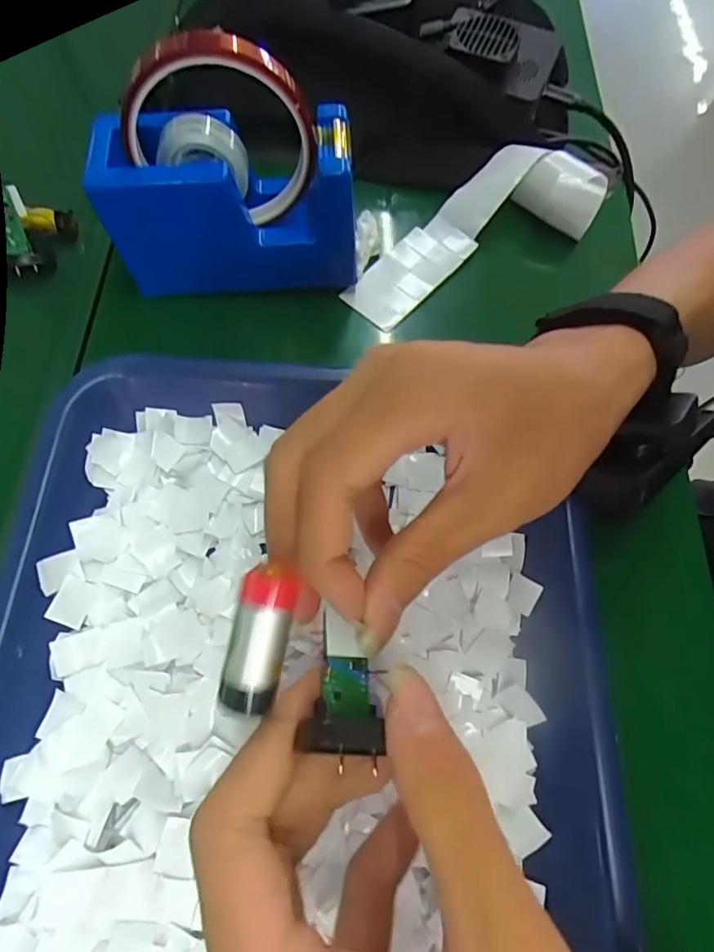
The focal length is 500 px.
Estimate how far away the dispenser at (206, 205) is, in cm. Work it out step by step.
Endpoints: (82, 187), (353, 187)
Physical size ≈ 14.7 cm
Size in pixels = 353 − 82 = 271 px
Depth = focal length × physical size ÷ size in pixels = 500 × 14.7 ÷ 271 = 27.1 cm
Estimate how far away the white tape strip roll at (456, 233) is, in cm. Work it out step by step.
Endpoints: (385, 333), (580, 159)
Physical size ≈ 16.4 cm
Size in pixels = √((580 − 385)² + (333 − 159)²) = 261 px
Depth = focal length × physical size ÷ size in pixels = 500 × 16.4 ÷ 261 = 31.4 cm
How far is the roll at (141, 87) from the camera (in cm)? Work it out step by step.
Endpoints: (130, 73), (314, 165)
Physical size ≈ 9.7 cm
Size in pixels = √((314 − 130)² + (165 − 73)²) = 206 px
Depth = focal length × physical size ÷ size in pixels = 500 × 9.7 ÷ 206 = 23.5 cm
